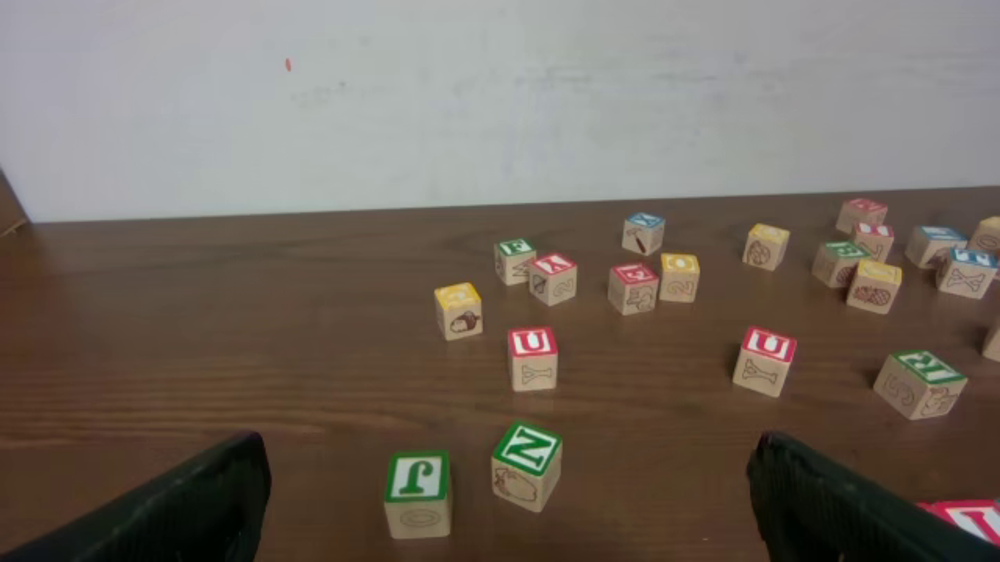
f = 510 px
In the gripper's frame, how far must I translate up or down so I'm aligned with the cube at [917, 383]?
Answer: Down: 4.6 inches
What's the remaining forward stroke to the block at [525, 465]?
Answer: About 4.7 inches
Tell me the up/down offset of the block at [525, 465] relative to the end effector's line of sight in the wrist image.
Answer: Down: 4.9 inches
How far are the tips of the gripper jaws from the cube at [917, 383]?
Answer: About 13.0 inches
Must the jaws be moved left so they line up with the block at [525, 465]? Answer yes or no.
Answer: No
